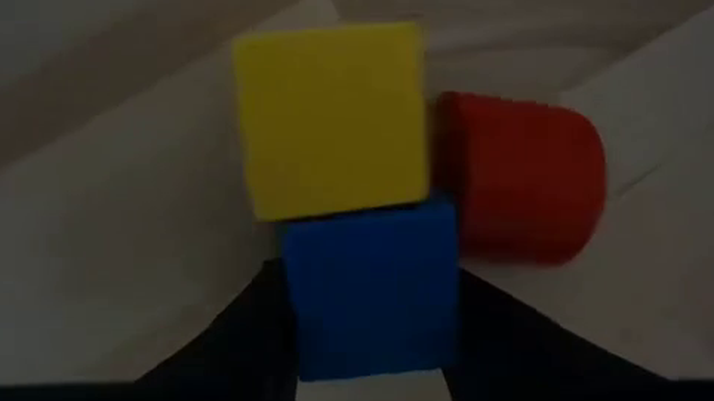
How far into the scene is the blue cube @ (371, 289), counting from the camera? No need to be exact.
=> I'd say 81 millimetres.
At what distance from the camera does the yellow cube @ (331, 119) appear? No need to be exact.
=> Depth: 75 millimetres.
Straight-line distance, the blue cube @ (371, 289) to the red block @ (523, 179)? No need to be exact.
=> They're about 35 millimetres apart.
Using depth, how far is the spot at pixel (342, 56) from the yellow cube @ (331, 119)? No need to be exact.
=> ~10 millimetres
